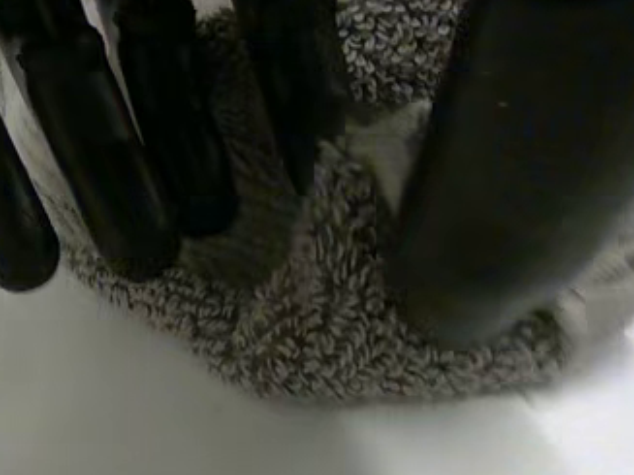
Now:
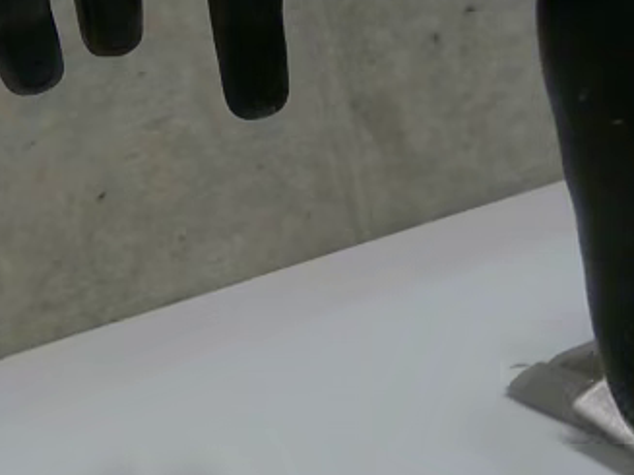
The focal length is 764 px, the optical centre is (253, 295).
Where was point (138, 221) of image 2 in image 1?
out of view
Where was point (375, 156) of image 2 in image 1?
out of view
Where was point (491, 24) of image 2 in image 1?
out of view
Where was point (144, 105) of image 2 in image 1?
out of view
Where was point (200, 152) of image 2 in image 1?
out of view
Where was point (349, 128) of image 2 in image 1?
out of view
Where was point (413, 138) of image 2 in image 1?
out of view
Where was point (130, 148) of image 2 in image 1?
out of view
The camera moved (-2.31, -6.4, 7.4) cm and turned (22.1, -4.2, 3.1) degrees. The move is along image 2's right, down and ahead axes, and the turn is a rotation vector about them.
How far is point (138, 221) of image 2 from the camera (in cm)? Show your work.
In image 1: out of view, so can't triangulate
Depth ≈ 60.7 cm
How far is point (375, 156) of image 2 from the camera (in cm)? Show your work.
In image 1: out of view, so can't triangulate
Depth ≈ 65.0 cm
